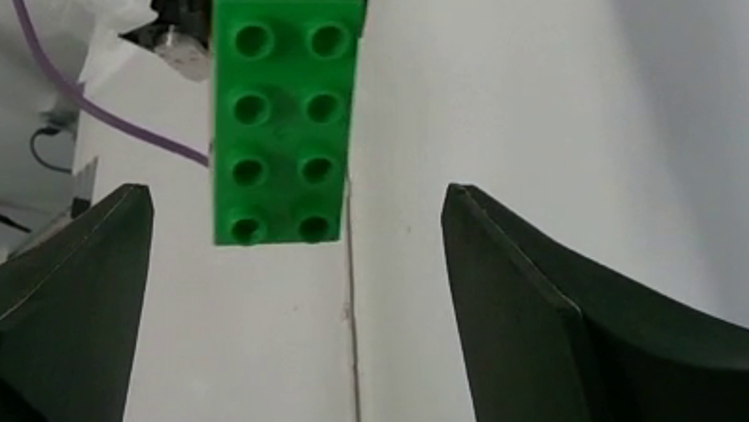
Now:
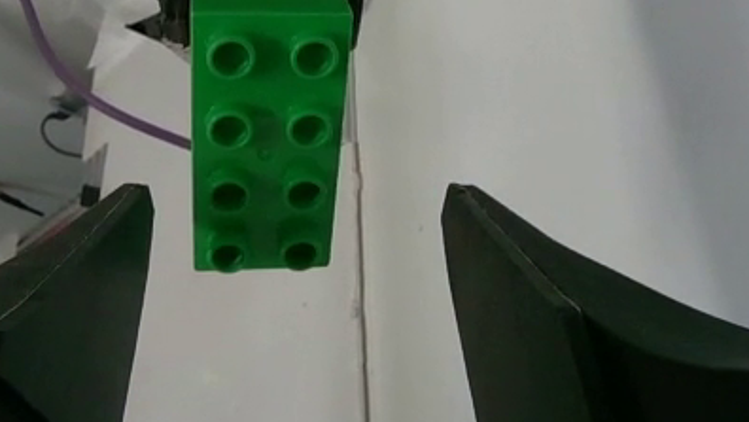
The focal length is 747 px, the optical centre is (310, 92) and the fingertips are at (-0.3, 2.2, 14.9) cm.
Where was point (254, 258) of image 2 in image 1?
[270, 231]
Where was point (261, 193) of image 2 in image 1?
[278, 169]
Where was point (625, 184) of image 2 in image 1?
[612, 184]
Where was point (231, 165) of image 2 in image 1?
[251, 143]
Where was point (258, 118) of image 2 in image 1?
[276, 97]
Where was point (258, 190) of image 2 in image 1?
[275, 165]
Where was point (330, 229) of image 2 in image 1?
[340, 206]
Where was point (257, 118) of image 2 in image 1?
[275, 97]
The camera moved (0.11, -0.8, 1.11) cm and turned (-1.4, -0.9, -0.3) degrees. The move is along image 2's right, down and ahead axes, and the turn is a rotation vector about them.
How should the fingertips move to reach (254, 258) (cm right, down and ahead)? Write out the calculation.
Same point in image 1: (270, 231)
Lens distortion: small
Corrected for the turn = (270, 231) rotated by (1.4, 0.9, 0.3) degrees = (281, 212)
Disparity in y = 212 - 258 = -46 px
Pixels from centre = 212 - 92 = 120 px
Depth = (focal length * move down - pixels from centre * move ahead) / disparity = (747 * (-0.8) - 120 * 1.11) / (-46) = (-597.6 - 133.2) / (-46) = -730.8 / (-46) = 15.9 cm
Right of the camera = (x - centre x) * depth / focal length = (254 - 310) * 15.9 / 747 = -1.2 cm
Down from the camera = (y - centre y) * depth / focal length = (258 - 92) * 15.9 / 747 = 3.5 cm
From the fingertips = (right, down, depth) - fingertips = (-1.2, 3.5, 15.9) - (-0.3, 2.2, 14.9) = (-0.9, 1.3, 1.0) cm
Would the fingertips close on that exact spot? maybe
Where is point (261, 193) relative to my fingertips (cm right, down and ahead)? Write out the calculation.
Same point in image 1: (278, 169)
Lens distortion: small
Corrected for the turn = (278, 169) rotated by (1.4, 0.9, 0.3) degrees = (289, 150)
Disparity in y = 150 - 193 = -43 px
Pixels from centre = 150 - 92 = 58 px
Depth = (focal length * move down - pixels from centre * move ahead) / disparity = (747 * (-0.8) - 58 * 1.11) / (-43) = (-597.6 - 64.38) / (-43) = -661.98 / (-43) = 15.4 cm
Right of the camera = (x - centre x) * depth / focal length = (261 - 310) * 15.4 / 747 = -1.0 cm
Down from the camera = (y - centre y) * depth / focal length = (193 - 92) * 15.4 / 747 = 2.1 cm
From the fingertips = (right, down, depth) - fingertips = (-1.0, 2.1, 15.4) - (-0.3, 2.2, 14.9) = (-0.7, -0.1, 0.5) cm
Would the fingertips close on that exact spot? yes
